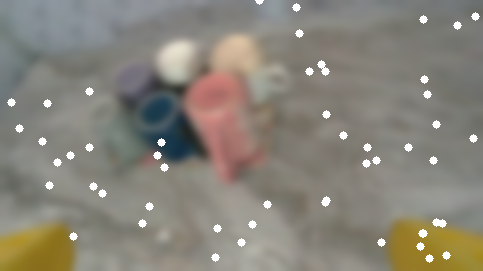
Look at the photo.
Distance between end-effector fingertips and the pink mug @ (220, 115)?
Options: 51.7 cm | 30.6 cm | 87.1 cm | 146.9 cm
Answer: 30.6 cm
